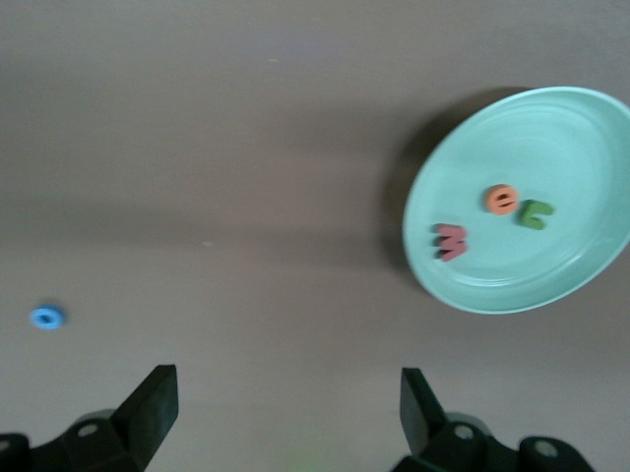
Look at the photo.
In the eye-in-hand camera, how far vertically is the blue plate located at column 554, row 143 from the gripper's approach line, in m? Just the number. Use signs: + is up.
0.118
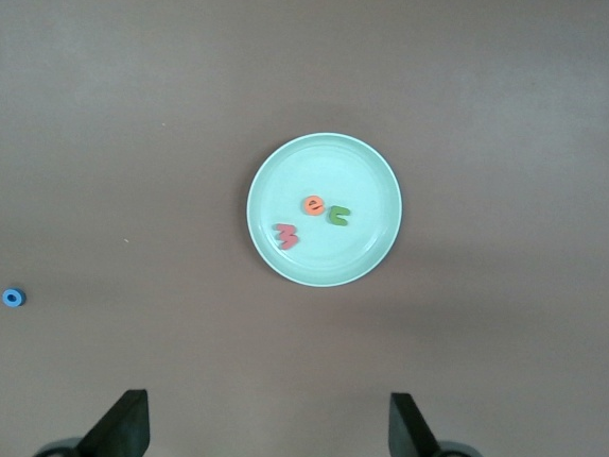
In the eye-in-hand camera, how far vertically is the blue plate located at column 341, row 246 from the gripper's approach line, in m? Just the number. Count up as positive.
0.022
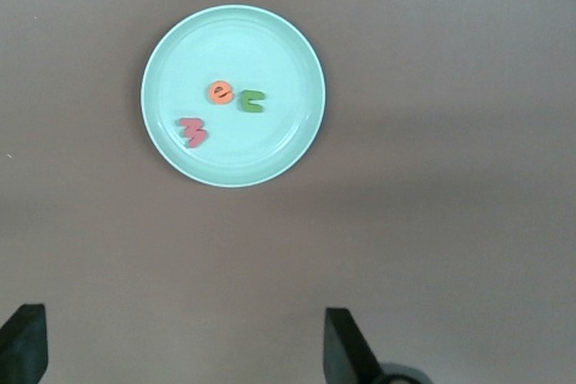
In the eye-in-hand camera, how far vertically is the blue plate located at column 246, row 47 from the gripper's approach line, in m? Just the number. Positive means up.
0.126
